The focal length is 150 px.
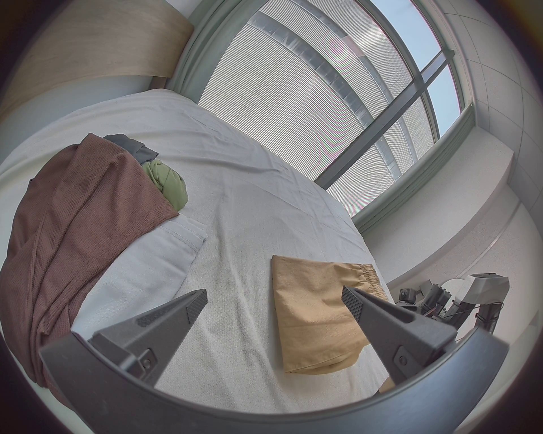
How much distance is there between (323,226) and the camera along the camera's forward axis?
2.385 ft

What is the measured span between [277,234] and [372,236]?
77.57 inches

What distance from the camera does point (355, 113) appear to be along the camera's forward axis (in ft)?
3.381

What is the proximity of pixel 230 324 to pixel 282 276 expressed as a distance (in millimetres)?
150

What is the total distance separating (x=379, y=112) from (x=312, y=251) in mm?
1531

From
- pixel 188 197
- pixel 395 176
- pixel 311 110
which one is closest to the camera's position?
pixel 188 197

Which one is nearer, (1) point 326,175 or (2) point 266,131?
(2) point 266,131

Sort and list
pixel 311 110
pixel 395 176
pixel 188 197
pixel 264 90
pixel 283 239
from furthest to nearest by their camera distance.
pixel 395 176 → pixel 311 110 → pixel 264 90 → pixel 283 239 → pixel 188 197

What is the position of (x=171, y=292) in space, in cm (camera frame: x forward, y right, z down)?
(17.3, -14.6, 11.0)

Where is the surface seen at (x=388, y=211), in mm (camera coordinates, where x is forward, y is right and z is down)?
(1593, 1519, -83)

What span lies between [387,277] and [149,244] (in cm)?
220.3

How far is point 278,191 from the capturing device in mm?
635

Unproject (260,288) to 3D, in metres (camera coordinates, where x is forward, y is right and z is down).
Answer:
(0.287, -0.024, 0.147)

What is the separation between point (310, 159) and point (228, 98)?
880 millimetres

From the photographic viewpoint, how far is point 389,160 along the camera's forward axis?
127.9cm

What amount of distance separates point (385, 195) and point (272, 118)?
153.2 cm

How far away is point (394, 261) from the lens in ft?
4.799

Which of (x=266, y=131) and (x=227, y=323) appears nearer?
(x=227, y=323)

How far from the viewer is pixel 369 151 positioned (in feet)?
3.981

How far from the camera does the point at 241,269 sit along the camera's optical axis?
11.35 inches

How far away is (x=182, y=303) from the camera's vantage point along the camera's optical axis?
0.064 m

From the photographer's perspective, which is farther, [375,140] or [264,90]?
[375,140]

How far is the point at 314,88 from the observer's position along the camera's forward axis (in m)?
0.882
